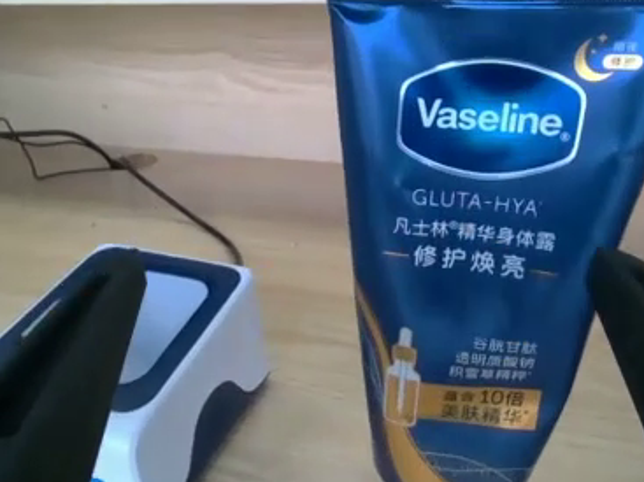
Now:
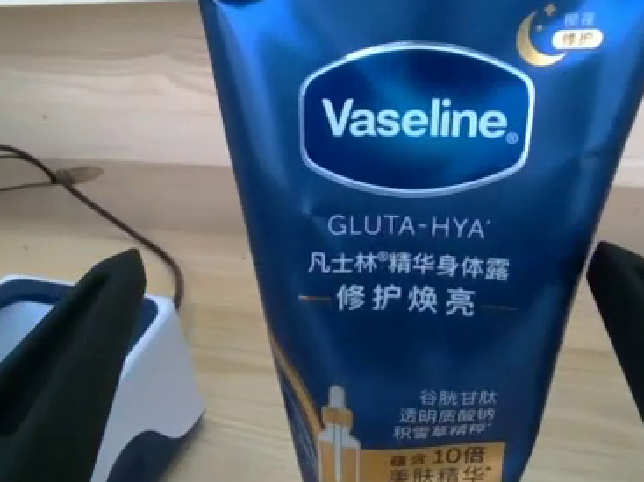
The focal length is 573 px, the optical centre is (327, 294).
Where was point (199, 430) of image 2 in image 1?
[265, 388]
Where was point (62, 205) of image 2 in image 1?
[122, 189]
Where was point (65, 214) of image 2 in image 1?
[126, 198]
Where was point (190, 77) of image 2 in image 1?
[247, 74]
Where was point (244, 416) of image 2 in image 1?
[304, 378]
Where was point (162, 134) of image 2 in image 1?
[216, 126]
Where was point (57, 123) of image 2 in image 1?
[117, 113]
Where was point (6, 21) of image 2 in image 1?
[77, 17]
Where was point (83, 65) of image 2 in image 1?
[146, 60]
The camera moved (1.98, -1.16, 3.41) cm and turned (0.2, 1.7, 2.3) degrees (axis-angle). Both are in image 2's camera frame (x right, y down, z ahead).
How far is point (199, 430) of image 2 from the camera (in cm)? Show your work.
Match in image 1: (265, 388)
Lens distortion: small
Without the rotation = (265, 388) rotated by (-0.2, -1.7, -2.3) degrees = (252, 393)
Parallax in x = 252 - 199 = 53 px
Pixels from centre = 252 - 327 = -75 px
Depth = (focal length * move right - pixels from centre * move ahead) / parallax = (573 * 1.98 - (-75) * 3.41) / 53 = (1134.54 - (-255.75)) / 53 = 1390.29 / 53 = 26.2 cm
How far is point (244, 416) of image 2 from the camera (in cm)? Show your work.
Match in image 1: (304, 378)
Lens distortion: small
Without the rotation = (304, 378) rotated by (-0.2, -1.7, -2.3) degrees = (290, 381)
Parallax in x = 290 - 244 = 46 px
Pixels from centre = 290 - 327 = -37 px
Depth = (focal length * move right - pixels from centre * move ahead) / parallax = (573 * 1.98 - (-37) * 3.41) / 46 = (1134.54 - (-126.17)) / 46 = 1260.71 / 46 = 27.4 cm
